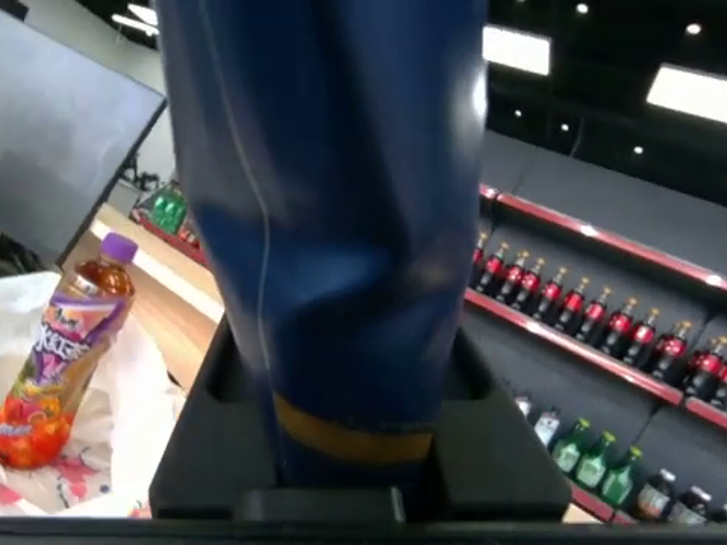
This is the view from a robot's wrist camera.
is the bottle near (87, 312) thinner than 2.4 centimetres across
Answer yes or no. no
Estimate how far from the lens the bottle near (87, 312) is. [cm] About 41.8 centimetres from the camera.
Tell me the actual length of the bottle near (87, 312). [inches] About 8.6 inches.
